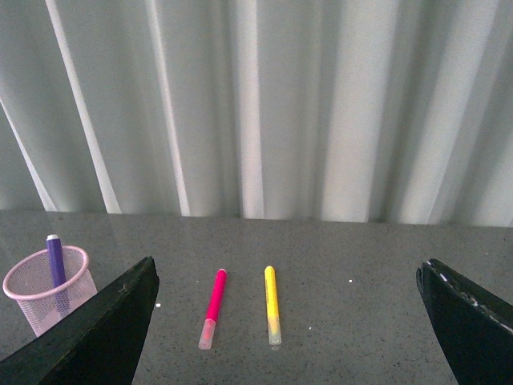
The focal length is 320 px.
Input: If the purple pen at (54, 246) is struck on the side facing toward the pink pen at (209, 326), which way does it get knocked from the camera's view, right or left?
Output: Left
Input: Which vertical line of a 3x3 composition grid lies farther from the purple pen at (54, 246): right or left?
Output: Right
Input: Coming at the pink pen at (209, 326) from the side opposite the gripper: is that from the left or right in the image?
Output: Left
